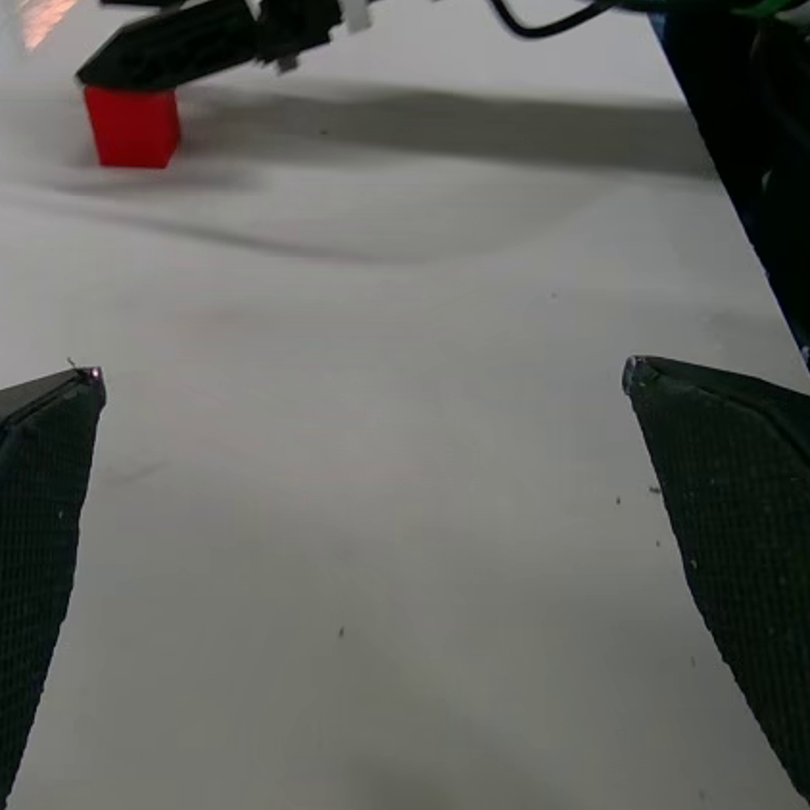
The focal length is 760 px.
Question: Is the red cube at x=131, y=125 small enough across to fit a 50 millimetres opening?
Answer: yep

